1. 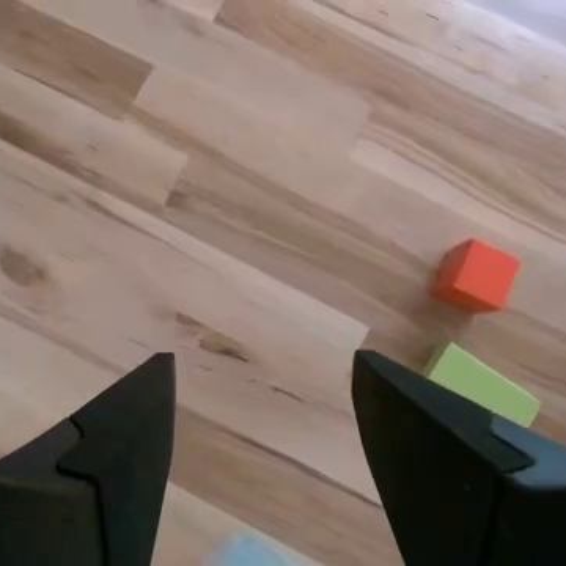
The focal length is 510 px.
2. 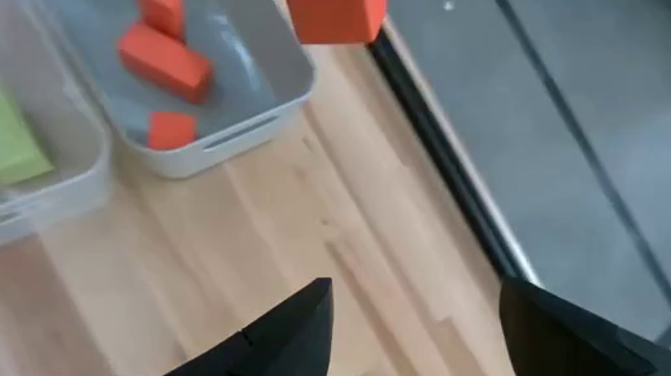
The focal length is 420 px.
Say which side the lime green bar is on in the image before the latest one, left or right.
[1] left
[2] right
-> 2
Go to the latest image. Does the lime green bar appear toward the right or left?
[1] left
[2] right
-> 1
